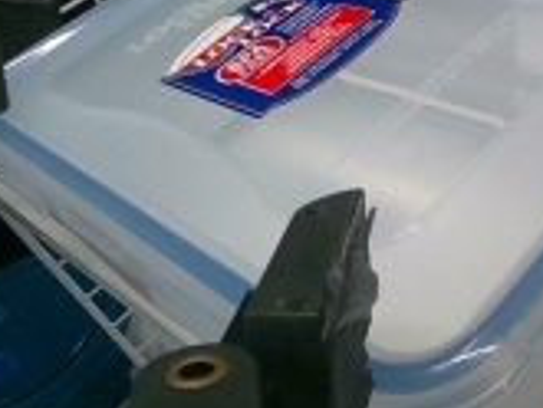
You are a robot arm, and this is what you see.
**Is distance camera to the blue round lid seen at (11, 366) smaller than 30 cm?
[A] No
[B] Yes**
[A]

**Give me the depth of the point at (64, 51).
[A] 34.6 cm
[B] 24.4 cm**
[B]

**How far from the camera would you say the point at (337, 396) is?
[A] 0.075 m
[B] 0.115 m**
[A]

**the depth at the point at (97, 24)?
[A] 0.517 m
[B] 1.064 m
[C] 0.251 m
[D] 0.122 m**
[C]

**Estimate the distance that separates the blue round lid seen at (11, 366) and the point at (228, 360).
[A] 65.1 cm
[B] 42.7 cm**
[B]

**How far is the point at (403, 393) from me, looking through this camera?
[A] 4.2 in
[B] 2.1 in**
[A]

